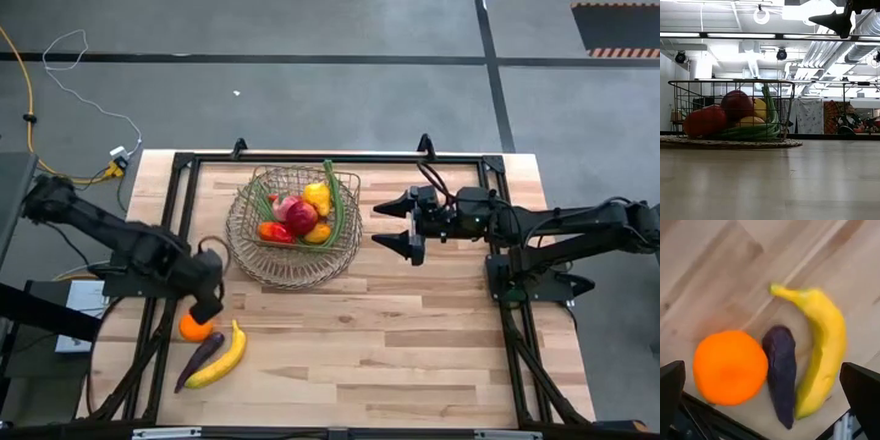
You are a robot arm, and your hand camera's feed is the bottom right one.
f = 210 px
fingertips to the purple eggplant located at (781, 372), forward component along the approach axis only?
Approx. 12.7 centimeters

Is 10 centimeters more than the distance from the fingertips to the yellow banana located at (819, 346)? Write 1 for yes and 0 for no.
0

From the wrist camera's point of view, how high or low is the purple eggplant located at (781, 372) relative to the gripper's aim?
Down by 7.4 centimeters

